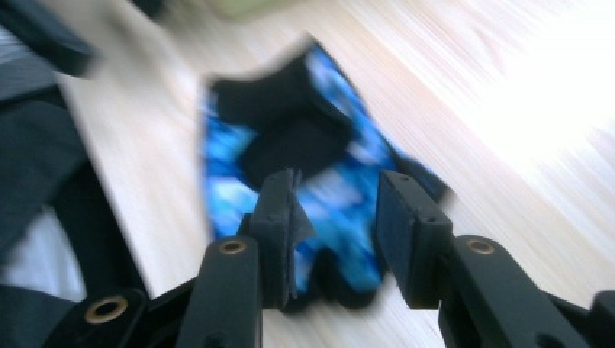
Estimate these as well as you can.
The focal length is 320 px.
(1) What depth would a depth sensor at the camera report for point (514,58)?
Solution: 214 millimeters from the camera.
(2) Has point (50,247) got more than 110 millimeters of space between it and the camera? Yes or no?
Solution: Yes.
(3) Using depth, how far is point (498,116) from point (514,58)?
Solution: roughly 55 millimeters
(4) Find the depth of point (332,257).
Solution: 134 millimeters, roughly.
(5) For this image, is point (300,22) less than 400 millimeters away from the camera? Yes or no?
Solution: Yes.
